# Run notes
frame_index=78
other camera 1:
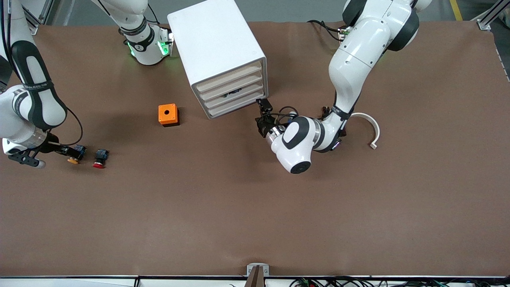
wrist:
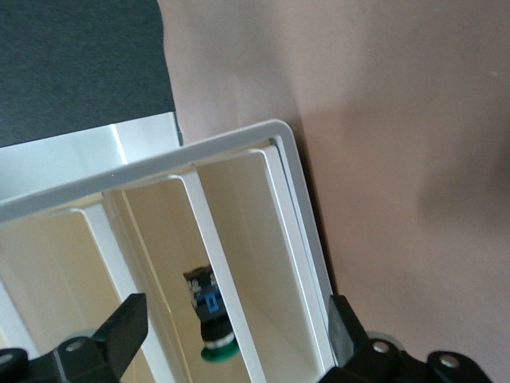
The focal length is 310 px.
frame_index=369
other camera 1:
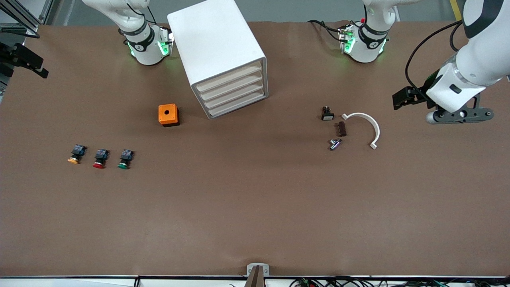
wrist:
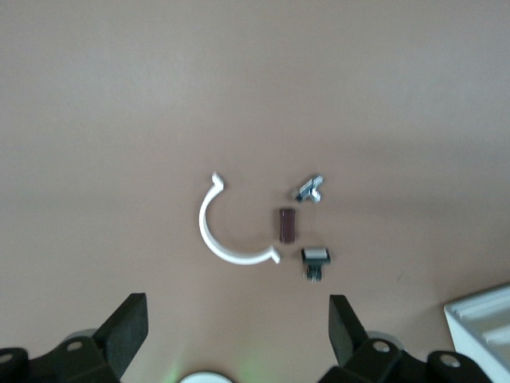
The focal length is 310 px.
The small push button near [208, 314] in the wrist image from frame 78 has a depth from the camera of 264 millimetres.
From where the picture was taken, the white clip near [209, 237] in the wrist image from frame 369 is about 569 millimetres away.
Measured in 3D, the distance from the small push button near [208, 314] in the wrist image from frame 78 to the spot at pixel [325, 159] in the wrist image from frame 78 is 162 millimetres.
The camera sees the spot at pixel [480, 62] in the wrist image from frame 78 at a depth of 120 millimetres.
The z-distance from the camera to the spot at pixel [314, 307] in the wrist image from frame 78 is 274 millimetres.
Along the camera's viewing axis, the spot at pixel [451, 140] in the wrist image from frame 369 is 534 millimetres out.
